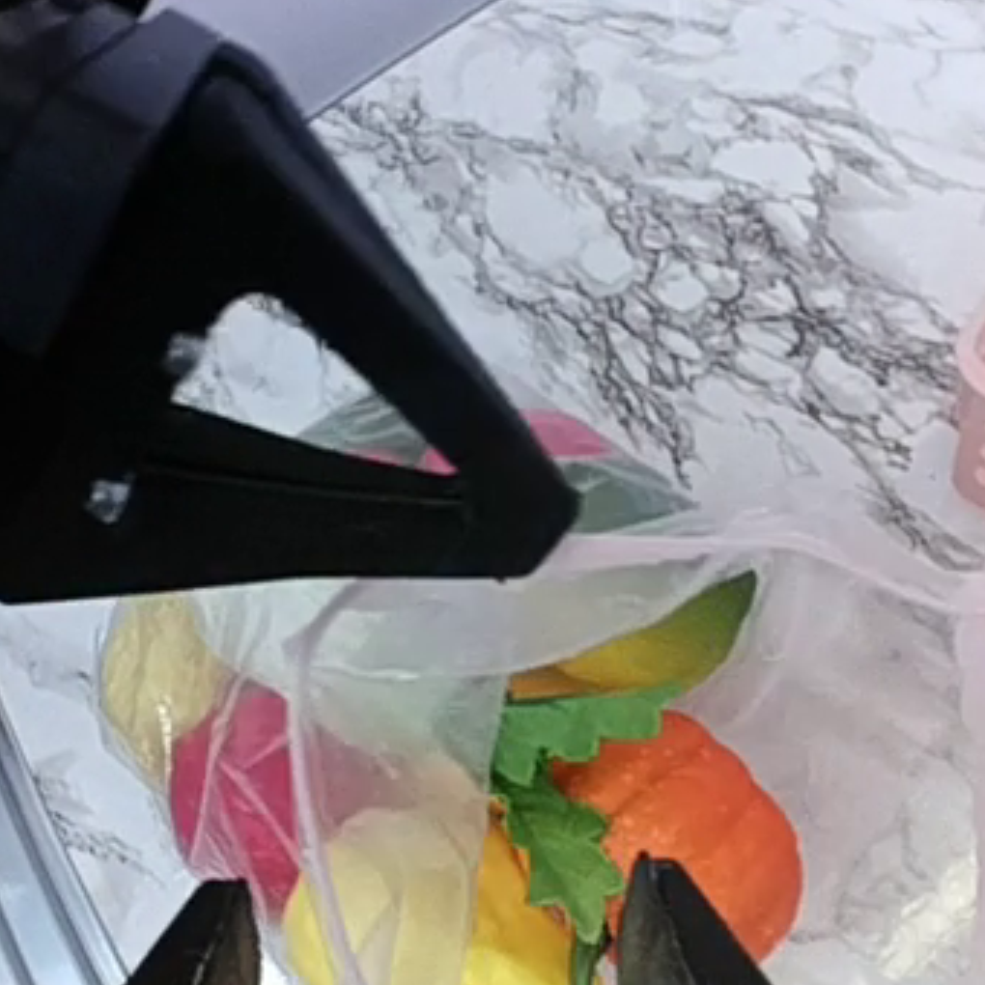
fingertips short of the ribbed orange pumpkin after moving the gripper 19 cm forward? No
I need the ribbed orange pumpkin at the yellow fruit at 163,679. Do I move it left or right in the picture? left
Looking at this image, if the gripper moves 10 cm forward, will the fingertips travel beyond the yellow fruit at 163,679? No
